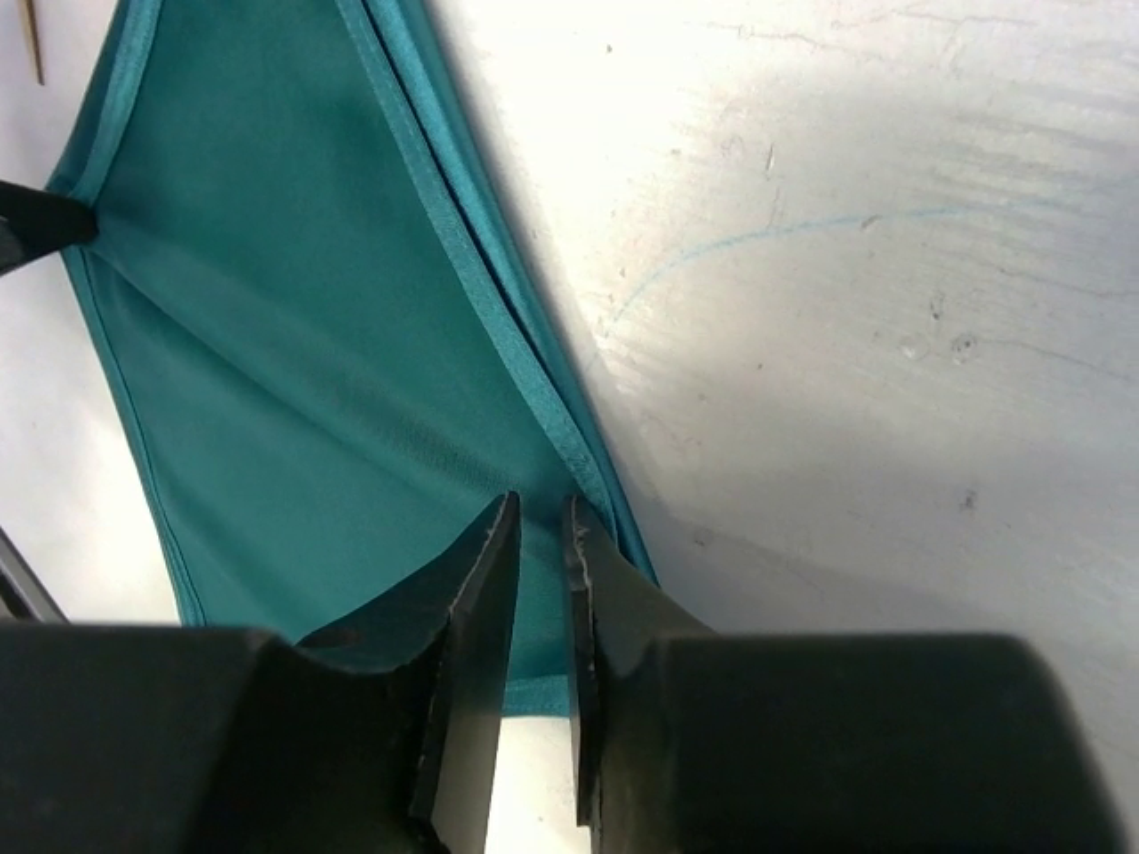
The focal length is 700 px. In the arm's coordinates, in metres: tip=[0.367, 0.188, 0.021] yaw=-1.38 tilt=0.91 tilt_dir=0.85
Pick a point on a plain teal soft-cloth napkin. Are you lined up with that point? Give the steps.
Plain teal soft-cloth napkin: at (339, 369)
Spot straight below the gripper: (558, 508)
Offset right in the image ≈ -0.080 m
Offset up in the image ≈ 0.025 m
Image right, in the arm's axes = (cos(yaw), sin(yaw)) = (cos(-1.38), sin(-1.38)) = (0.190, -0.982)
Image up, in the arm's axes = (-sin(yaw), cos(yaw)) = (0.982, 0.190)
Move = offset right × image right + offset up × image up = -0.080 × (0.190, -0.982) + 0.025 × (0.982, 0.190) = (0.009, 0.083) m
New position = tip + move = (0.367, 0.188) + (0.009, 0.083) = (0.376, 0.271) m
Distance to move = √(0.009² + 0.083²) = 0.083 m
Lined up (within 0.02 m)? 0.083 ≥ 0.02, so no
